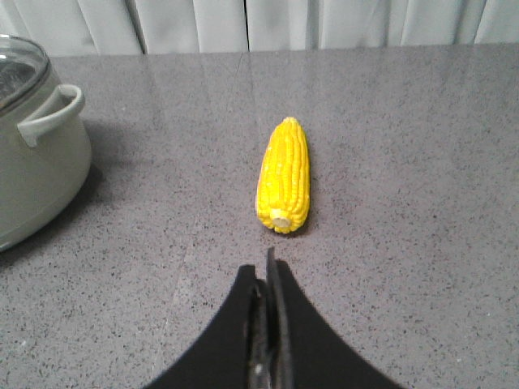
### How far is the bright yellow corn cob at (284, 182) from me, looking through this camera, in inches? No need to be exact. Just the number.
15

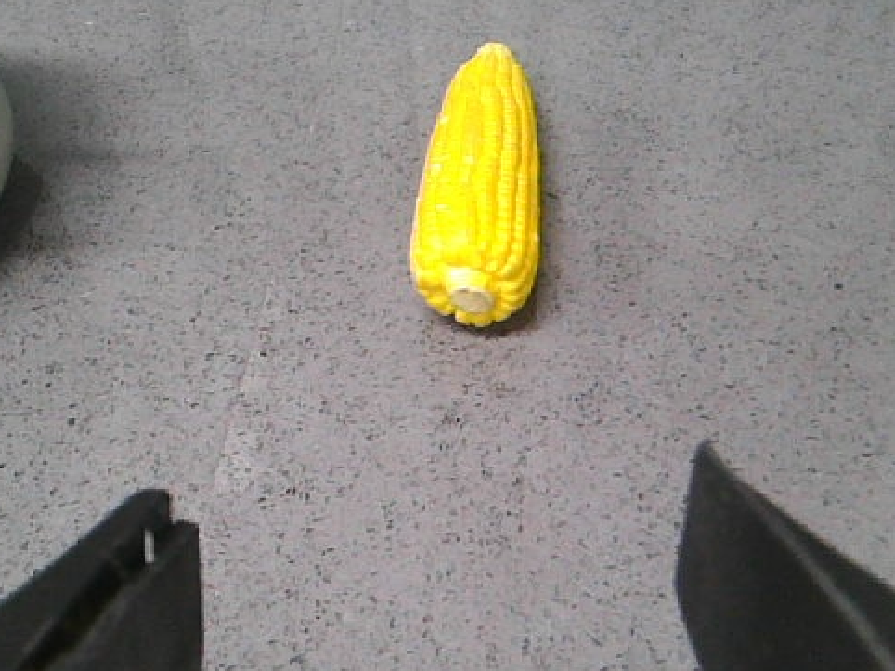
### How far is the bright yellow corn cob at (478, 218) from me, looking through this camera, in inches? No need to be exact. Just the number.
14

